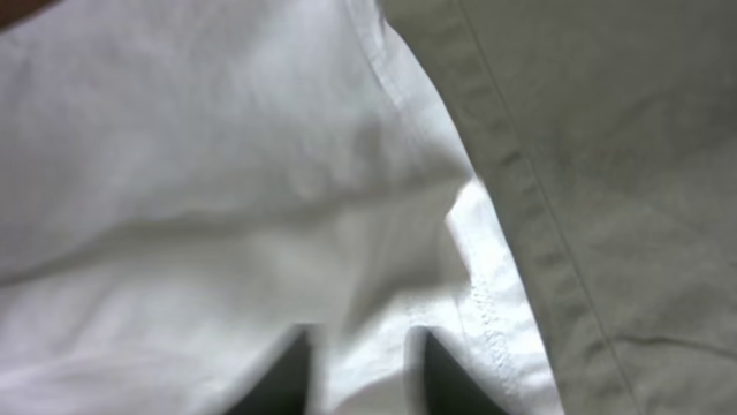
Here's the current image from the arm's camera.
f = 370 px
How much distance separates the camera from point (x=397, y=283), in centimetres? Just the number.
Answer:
15.7
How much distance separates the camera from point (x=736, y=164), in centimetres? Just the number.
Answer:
13.3
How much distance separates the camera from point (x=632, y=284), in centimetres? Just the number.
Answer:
13.9
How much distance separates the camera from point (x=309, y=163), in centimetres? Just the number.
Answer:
16.6
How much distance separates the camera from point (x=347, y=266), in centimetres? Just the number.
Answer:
16.2
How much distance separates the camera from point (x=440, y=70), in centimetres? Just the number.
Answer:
15.7
